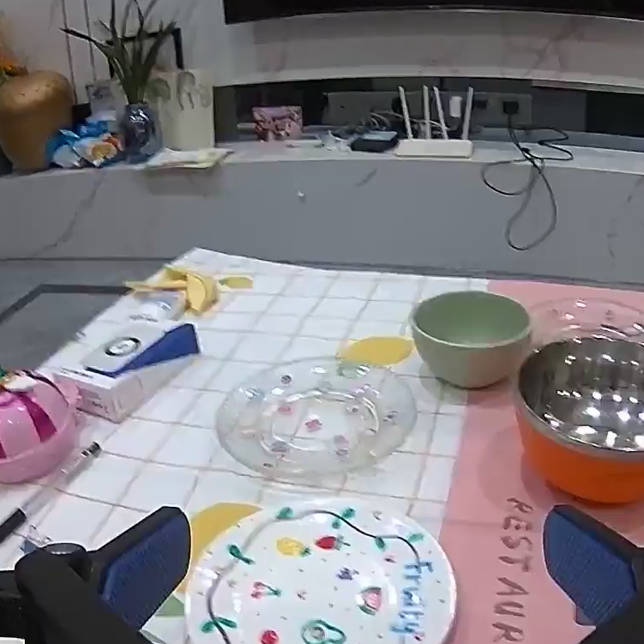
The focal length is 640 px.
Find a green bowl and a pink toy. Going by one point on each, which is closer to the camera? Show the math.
Green bowl: pixel (460, 352), depth ≈ 45.6 cm
Pink toy: pixel (21, 418), depth ≈ 40.2 cm
Compare the depths: 40.2 < 45.6
Closer to the camera: pink toy
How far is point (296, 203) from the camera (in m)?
1.656
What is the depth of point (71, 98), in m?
1.852
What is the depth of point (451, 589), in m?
0.318
